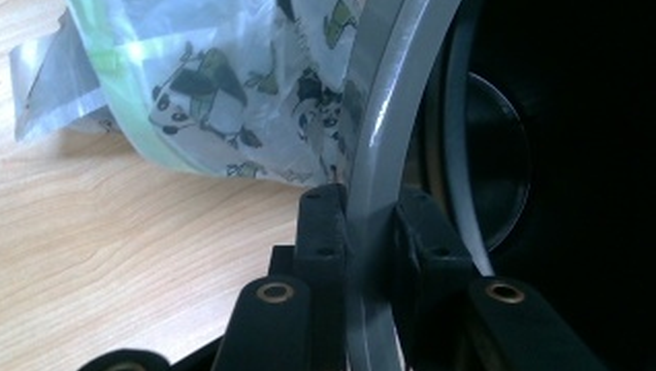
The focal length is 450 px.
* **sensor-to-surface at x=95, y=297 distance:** 36.3cm
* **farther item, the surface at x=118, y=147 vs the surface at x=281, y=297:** The surface at x=118, y=147
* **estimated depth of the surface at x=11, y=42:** 35.3cm
